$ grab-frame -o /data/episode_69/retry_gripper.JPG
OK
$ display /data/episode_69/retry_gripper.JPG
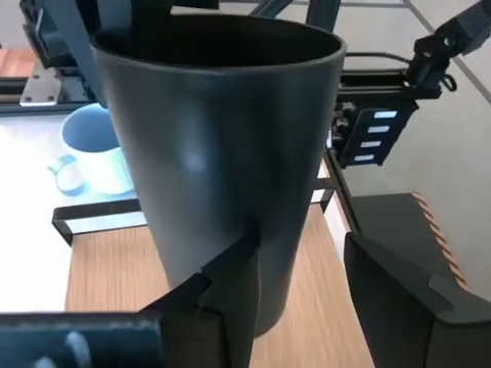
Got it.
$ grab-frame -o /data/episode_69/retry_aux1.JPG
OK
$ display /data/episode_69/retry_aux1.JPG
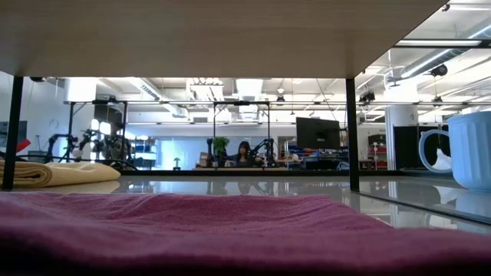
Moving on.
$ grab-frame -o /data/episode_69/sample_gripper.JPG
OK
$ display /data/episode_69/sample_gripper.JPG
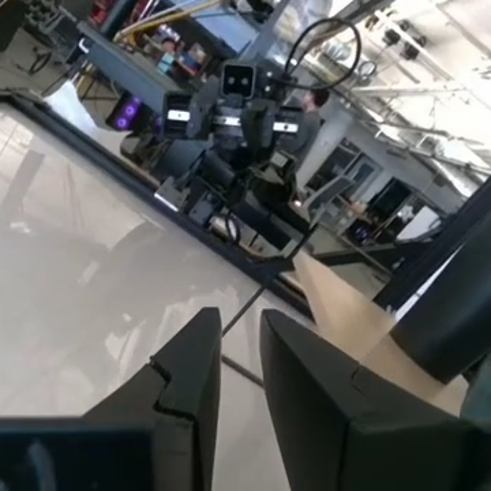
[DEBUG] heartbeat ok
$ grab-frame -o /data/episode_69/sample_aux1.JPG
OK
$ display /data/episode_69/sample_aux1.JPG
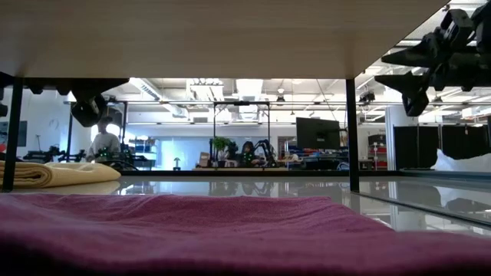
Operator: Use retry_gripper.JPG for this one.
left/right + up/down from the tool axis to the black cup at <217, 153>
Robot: left by 1.0 inches, then up by 1.3 inches
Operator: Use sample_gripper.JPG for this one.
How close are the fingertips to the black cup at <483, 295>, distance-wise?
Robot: approximately 12.2 inches
